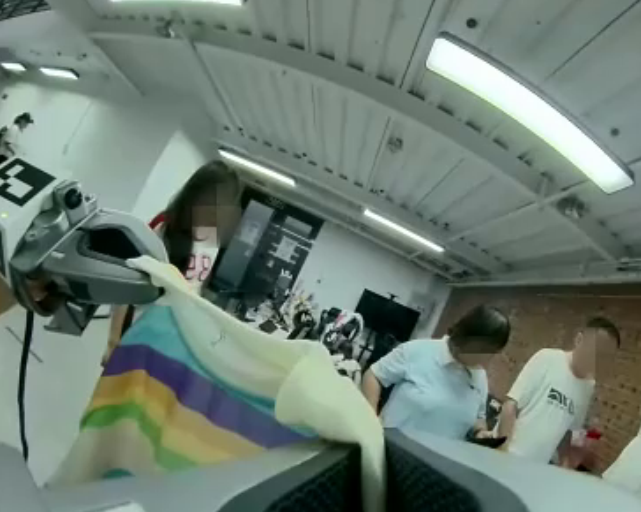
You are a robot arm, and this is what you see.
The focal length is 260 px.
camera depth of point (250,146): 3935 mm.
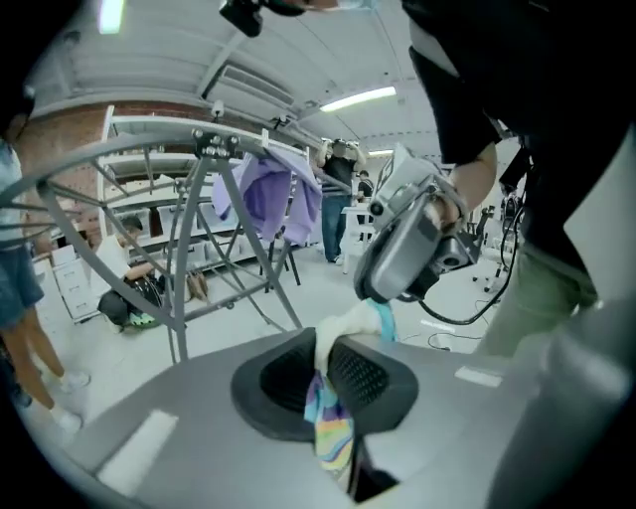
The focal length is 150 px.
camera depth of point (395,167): 145 mm.
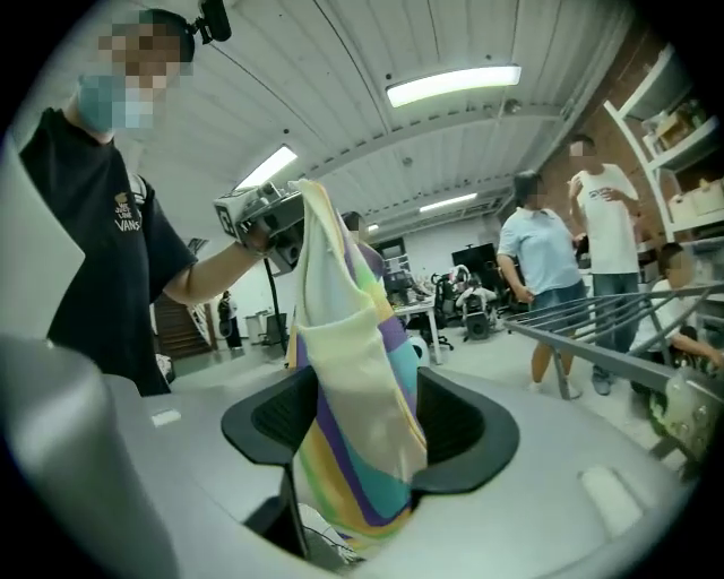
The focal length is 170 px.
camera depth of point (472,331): 2280 mm.
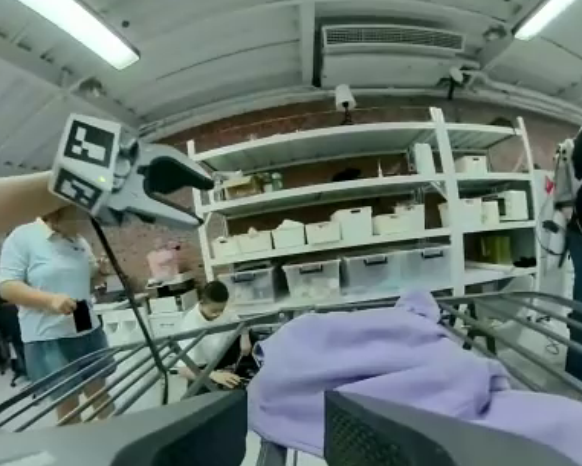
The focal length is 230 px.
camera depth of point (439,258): 1557 mm.
